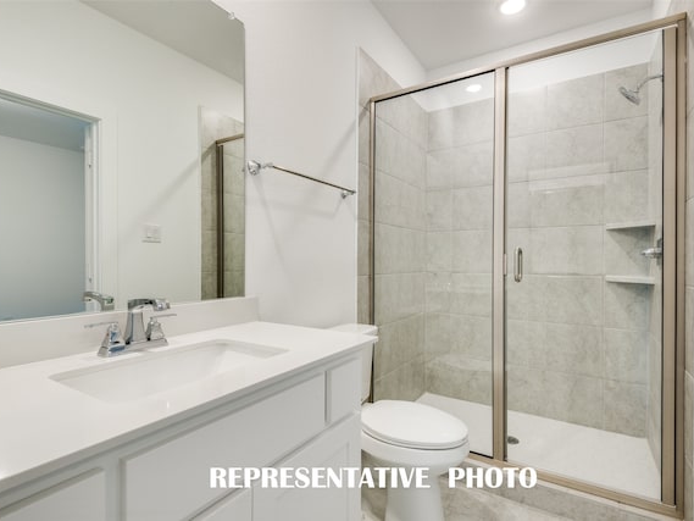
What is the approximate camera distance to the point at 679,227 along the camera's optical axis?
1384mm

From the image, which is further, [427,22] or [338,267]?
[427,22]

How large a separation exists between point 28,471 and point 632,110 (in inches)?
94.1

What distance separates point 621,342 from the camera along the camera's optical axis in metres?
1.82

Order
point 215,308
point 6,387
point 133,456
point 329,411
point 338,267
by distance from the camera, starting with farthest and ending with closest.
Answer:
point 338,267, point 215,308, point 329,411, point 6,387, point 133,456

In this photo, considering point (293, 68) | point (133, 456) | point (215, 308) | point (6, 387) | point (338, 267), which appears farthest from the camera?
point (338, 267)

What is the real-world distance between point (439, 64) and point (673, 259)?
210 centimetres

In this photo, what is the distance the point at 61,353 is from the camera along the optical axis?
2.74 feet

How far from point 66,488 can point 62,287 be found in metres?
0.58

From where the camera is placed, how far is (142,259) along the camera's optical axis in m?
1.03

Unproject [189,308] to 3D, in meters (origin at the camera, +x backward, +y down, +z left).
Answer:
(-1.10, 0.14, 0.47)

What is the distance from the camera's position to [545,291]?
1.99 m

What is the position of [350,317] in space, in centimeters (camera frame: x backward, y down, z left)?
(-198, 31, -2)

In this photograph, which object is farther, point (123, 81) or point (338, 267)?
point (338, 267)

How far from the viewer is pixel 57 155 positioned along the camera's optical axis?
86cm

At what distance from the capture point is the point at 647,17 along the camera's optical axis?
7.00 feet

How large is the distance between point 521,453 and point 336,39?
2248mm

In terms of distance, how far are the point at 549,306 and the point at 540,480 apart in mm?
862

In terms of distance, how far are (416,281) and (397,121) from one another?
0.98 metres

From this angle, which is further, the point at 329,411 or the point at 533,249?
the point at 533,249

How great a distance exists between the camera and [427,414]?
1.52m

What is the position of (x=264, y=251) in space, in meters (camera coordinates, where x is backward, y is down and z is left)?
(-1.39, -0.03, 0.32)

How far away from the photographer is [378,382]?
2.12m
